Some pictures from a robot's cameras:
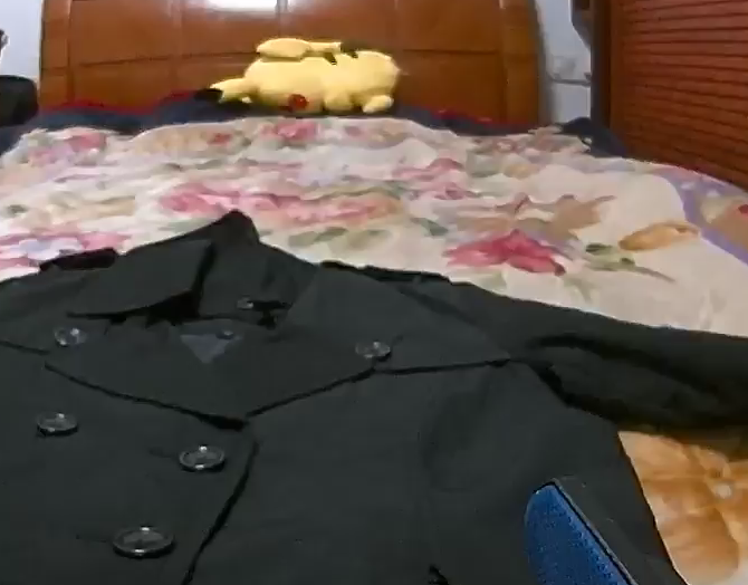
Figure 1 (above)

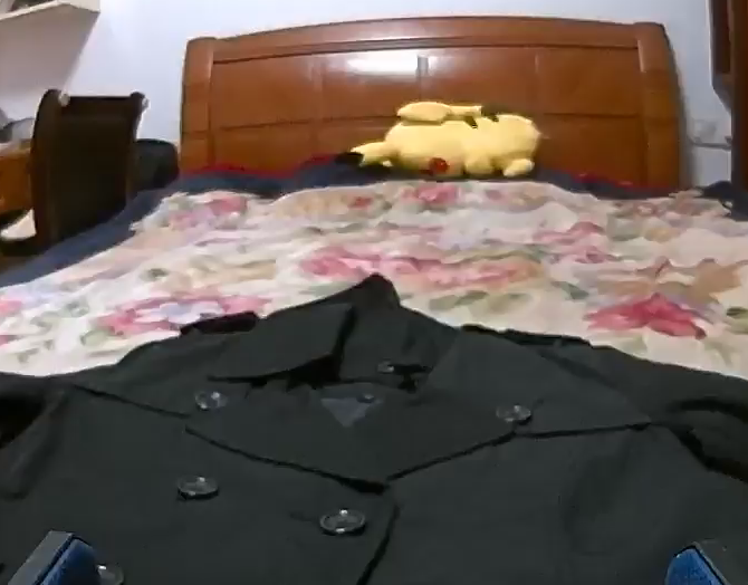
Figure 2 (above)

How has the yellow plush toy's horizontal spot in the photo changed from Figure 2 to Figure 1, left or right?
left
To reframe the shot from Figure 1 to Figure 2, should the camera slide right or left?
left
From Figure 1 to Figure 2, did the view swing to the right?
no
